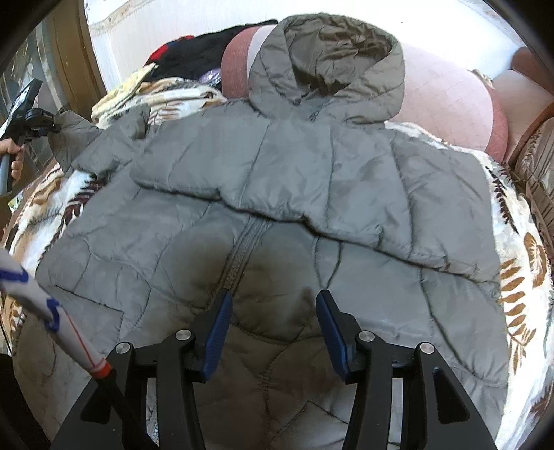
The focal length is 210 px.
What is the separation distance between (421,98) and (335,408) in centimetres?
54.8

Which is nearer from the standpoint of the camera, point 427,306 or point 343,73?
point 427,306

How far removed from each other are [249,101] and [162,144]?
23.8 centimetres

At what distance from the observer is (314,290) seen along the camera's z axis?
14.1 cm

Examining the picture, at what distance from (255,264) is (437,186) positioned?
18.4 cm

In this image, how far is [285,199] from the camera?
0.163 m

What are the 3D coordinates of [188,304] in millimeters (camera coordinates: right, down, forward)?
(-61, 46, 139)

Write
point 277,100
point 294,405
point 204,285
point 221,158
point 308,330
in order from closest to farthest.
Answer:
1. point 294,405
2. point 308,330
3. point 204,285
4. point 221,158
5. point 277,100

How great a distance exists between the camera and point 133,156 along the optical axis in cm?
23.8

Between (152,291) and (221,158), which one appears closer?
(152,291)

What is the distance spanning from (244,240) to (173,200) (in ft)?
0.284

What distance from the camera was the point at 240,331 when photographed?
12.7cm

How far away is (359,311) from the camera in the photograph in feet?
0.425

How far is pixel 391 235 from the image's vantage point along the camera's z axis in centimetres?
14.5

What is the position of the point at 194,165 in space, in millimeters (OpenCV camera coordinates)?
(-74, -69, 182)

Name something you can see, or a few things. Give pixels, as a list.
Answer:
- leaf-print blanket [519, 287]

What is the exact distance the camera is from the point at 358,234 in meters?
0.153

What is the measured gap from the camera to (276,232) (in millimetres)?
172
